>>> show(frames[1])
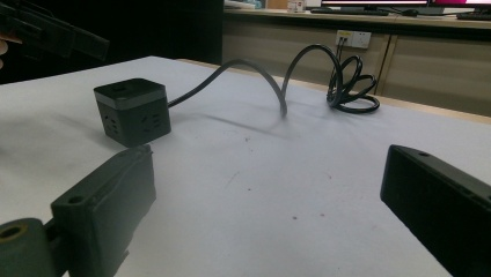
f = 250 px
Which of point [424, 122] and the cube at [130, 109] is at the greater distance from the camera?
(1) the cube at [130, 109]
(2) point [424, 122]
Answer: 2
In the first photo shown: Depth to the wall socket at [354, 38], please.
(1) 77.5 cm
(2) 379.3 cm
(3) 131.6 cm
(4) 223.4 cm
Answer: 3
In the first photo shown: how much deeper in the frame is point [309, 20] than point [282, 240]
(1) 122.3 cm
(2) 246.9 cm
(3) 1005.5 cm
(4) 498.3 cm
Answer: 1
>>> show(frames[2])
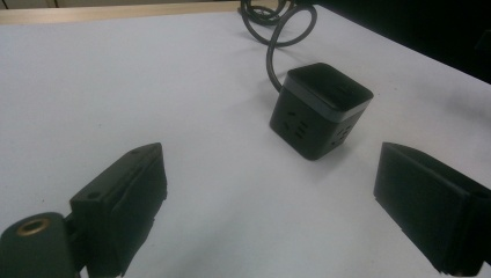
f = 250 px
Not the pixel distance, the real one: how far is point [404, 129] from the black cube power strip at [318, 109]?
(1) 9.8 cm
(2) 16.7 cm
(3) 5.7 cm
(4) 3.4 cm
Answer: 2
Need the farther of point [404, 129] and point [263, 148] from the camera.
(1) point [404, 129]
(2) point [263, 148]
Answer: 1
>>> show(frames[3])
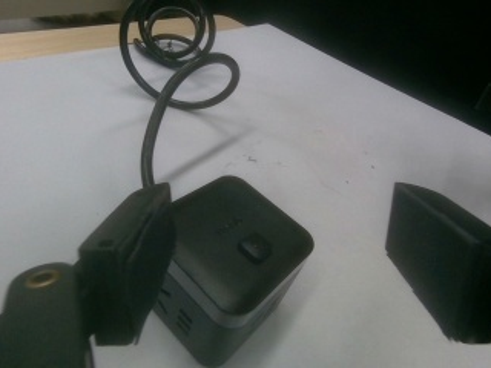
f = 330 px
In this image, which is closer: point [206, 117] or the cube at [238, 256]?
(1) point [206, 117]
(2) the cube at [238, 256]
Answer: 2
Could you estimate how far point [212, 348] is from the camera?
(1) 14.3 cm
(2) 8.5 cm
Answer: 1
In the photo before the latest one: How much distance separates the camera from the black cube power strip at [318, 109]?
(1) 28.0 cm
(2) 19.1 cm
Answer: 2
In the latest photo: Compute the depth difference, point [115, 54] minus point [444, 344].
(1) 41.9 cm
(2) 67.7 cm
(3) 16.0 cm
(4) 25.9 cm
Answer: 3
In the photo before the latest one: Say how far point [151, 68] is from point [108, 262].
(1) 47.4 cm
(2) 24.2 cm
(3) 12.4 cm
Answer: 2
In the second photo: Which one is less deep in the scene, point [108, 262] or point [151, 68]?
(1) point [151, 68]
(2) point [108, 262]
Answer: 2
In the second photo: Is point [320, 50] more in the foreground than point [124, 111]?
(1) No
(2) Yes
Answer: 1
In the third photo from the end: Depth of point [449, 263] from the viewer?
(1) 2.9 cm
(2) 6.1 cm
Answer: 2
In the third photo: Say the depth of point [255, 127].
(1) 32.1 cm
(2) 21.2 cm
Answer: 1
